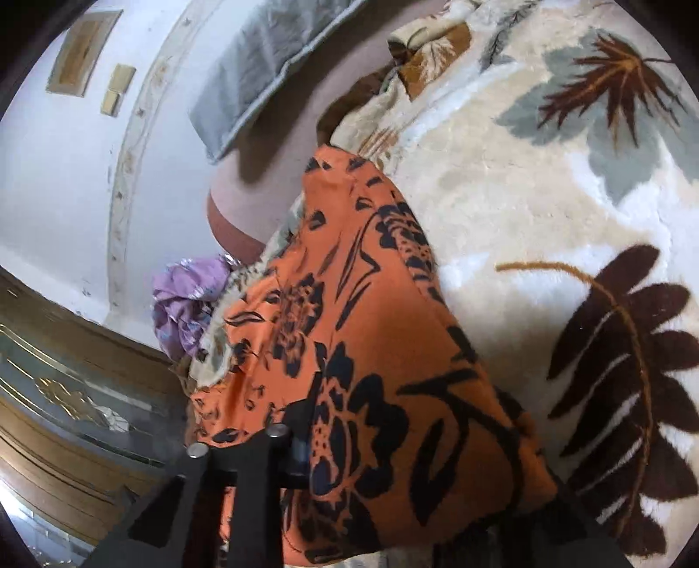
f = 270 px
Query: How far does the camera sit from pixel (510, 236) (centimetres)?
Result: 9.6 cm
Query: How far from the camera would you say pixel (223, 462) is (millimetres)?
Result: 65 mm
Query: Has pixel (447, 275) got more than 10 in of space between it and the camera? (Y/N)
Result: N
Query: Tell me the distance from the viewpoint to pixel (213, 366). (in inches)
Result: 19.5 in
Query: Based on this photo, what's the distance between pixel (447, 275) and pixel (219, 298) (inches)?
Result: 22.3 in
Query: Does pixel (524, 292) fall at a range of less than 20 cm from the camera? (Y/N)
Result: Y
